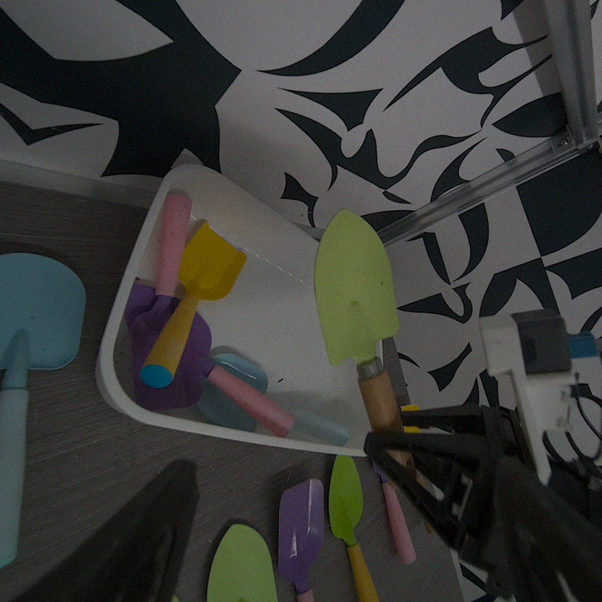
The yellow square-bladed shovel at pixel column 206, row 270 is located 33.0 cm from the end effector's fingertips.
